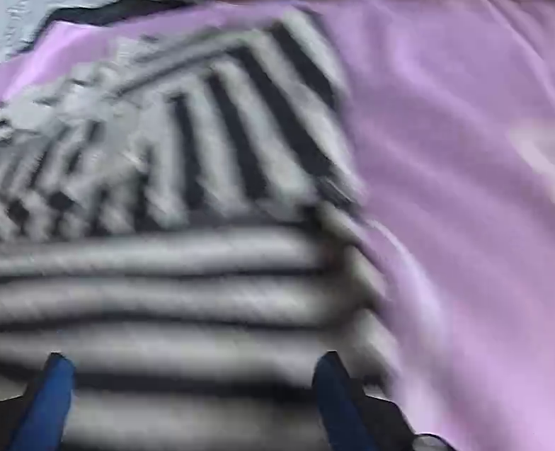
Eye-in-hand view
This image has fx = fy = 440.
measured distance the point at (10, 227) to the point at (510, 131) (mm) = 294
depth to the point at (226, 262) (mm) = 184
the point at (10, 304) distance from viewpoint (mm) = 176
